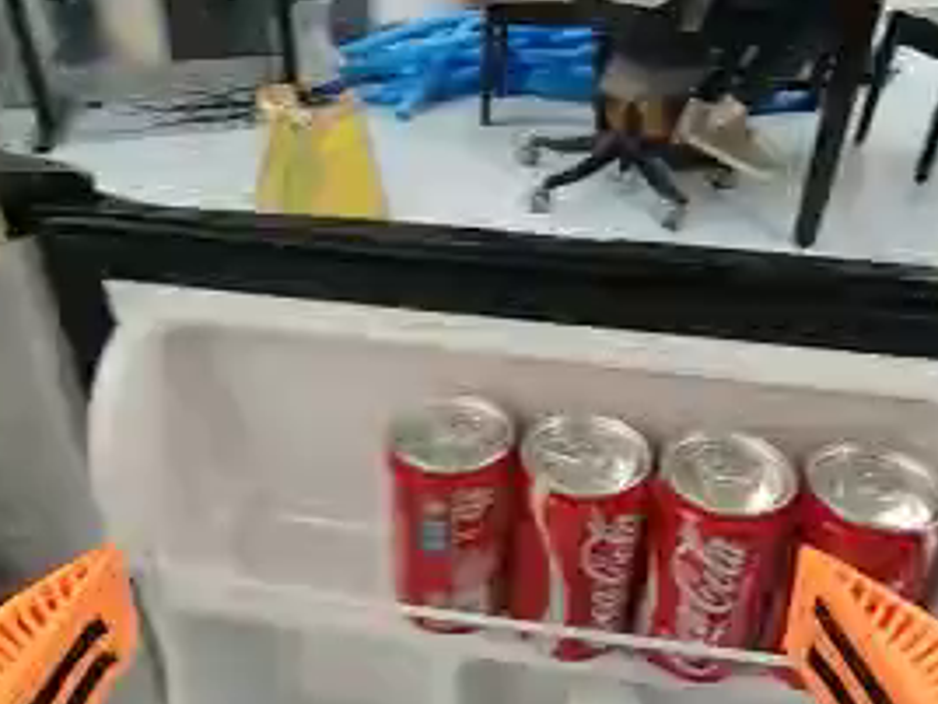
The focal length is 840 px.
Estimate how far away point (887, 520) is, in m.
0.315
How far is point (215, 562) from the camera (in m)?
0.427
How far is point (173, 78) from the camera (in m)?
3.373
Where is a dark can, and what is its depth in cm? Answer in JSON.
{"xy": [880, 509], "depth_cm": 32.0}
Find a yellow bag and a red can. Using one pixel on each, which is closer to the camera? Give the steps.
Yellow bag: pixel (320, 169), depth ~ 223.1 cm
Red can: pixel (449, 450), depth ~ 35.1 cm
Depths: 35.1 < 223.1
Closer: red can
